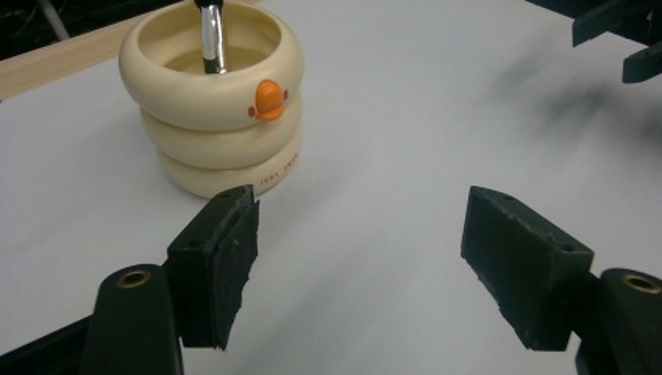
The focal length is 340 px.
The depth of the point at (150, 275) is 7cm.
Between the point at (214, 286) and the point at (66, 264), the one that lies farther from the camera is the point at (66, 264).
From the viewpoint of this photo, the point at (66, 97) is 29cm away.
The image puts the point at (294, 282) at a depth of 21cm.
